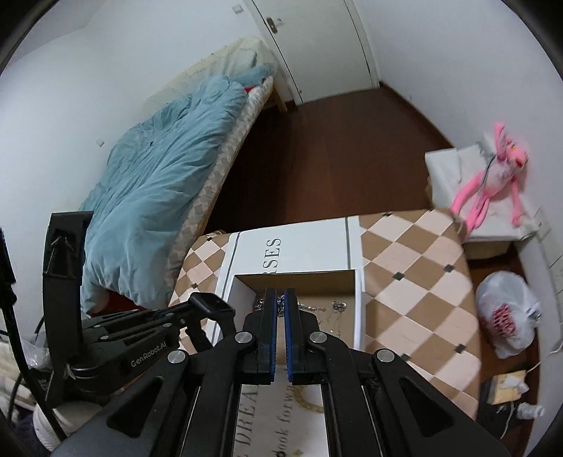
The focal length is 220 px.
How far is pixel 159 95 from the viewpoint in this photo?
5.842ft

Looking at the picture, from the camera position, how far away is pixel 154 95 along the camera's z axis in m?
1.771

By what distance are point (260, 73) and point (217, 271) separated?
5.730ft

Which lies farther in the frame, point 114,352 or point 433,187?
point 433,187

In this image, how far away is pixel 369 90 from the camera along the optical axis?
1707 millimetres

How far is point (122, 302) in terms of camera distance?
574 mm

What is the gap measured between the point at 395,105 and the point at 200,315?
1.988 m

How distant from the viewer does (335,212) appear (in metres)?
0.988

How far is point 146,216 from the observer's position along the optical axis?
1.554 ft

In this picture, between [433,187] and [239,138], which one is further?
[239,138]

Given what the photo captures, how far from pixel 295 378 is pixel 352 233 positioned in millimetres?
324

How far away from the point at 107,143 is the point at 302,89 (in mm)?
2152

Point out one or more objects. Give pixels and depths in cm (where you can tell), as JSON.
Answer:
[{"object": "white plastic bag", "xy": [507, 316]}, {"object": "watch", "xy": [211, 306], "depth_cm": 18.5}]

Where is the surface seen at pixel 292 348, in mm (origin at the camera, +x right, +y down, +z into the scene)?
(5, 41, 74)

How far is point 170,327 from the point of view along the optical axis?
0.441ft

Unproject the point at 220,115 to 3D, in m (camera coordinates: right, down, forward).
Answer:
(-0.267, -0.557, 0.834)

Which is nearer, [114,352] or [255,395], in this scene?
[114,352]

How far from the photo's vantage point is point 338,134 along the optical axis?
136.8cm
